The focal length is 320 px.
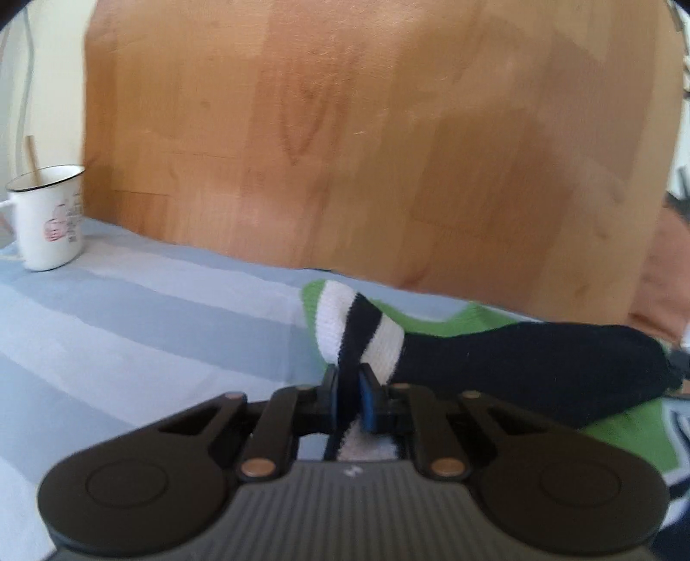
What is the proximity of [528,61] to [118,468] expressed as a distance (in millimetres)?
394

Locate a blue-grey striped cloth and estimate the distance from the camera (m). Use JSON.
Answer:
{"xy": [130, 328], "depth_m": 0.188}

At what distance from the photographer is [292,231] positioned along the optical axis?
12.75 inches

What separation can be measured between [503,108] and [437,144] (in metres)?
0.082

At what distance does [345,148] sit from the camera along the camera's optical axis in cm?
28.6

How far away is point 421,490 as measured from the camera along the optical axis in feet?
0.172

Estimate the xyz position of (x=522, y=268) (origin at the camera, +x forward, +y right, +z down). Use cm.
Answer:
(35.4, 20.5, -3.6)

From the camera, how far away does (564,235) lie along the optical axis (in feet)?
1.082

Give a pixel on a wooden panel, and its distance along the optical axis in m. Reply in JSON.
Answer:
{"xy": [367, 130], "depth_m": 0.275}

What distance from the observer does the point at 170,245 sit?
0.300m

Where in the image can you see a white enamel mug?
(48, 216)

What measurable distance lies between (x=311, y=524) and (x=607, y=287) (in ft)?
1.569

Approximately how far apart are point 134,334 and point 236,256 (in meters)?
0.159

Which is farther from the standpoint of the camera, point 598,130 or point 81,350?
point 598,130

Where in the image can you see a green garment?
[625, 436]

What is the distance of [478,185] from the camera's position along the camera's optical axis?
0.304 meters

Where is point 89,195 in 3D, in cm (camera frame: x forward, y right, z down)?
(28.3, -32.3, -12.6)

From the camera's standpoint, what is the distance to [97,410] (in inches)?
5.11

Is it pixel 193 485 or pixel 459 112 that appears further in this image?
pixel 459 112

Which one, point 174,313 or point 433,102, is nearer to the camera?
point 174,313

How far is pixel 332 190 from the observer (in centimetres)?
30.7

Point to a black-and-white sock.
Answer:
[496, 363]
